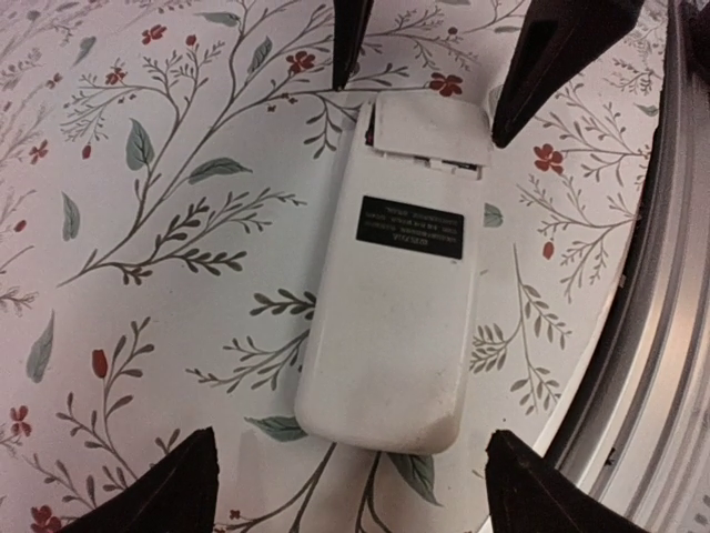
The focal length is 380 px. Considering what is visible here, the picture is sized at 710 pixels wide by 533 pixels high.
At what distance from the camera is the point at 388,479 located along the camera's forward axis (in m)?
0.12

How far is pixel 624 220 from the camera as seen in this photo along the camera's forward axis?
0.522 ft

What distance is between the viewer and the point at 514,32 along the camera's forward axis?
19.4 centimetres

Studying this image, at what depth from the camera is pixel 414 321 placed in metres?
0.12

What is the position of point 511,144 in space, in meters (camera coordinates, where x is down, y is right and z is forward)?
(-0.056, 0.077, 0.165)

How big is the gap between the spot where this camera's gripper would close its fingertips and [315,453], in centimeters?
3.3

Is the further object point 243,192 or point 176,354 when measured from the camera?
point 243,192

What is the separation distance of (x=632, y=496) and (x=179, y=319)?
0.21 m

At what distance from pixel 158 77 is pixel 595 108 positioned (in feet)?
0.81

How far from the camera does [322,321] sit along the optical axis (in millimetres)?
116

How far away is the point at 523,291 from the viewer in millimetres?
143

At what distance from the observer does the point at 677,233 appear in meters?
0.16

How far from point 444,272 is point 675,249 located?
0.15 metres

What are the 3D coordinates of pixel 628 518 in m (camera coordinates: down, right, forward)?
(0.119, 0.128, 0.115)

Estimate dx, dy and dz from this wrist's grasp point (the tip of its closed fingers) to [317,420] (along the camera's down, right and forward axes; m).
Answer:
(-0.004, -0.011, 0.013)

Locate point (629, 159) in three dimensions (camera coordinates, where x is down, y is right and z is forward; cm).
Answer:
(-5.9, 16.0, 17.2)

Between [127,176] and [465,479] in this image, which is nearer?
[465,479]

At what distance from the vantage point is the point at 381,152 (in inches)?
5.40

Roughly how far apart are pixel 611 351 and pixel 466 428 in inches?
3.14

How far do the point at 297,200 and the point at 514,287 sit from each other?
93mm

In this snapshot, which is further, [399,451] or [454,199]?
[454,199]

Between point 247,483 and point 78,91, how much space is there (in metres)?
0.21

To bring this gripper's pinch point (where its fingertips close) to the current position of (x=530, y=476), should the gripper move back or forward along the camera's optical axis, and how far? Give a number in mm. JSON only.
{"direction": "back", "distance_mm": 26}

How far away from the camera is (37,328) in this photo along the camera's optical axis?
0.12 metres

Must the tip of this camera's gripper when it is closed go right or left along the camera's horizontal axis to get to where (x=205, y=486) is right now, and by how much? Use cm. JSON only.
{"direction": "left", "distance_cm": 3.9}
